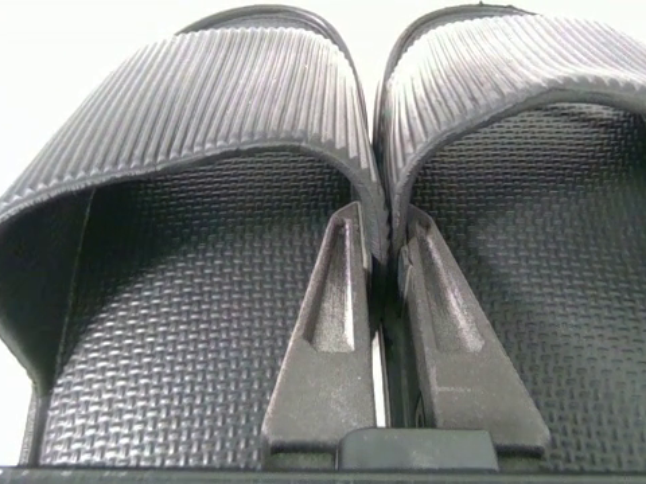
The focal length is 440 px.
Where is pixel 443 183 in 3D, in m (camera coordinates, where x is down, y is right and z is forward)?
(-0.020, 0.040, 0.144)

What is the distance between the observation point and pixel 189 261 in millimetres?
145

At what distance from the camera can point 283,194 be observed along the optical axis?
0.487 ft

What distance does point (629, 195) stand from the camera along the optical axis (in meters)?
0.138

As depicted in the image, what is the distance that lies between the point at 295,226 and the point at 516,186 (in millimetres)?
76

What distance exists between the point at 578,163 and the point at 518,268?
0.043 metres

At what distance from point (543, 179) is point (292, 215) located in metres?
0.086

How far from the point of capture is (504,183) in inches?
5.70

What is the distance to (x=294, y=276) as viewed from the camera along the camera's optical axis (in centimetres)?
13.7

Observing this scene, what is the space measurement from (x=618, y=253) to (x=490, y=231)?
4.0 centimetres

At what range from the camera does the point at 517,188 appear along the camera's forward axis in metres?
0.145

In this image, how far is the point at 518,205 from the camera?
0.469ft

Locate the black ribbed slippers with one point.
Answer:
[218, 121]

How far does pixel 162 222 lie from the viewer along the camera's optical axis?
0.151 m

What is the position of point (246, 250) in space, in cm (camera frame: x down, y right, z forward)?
(0.3, -2.5, 14.6)
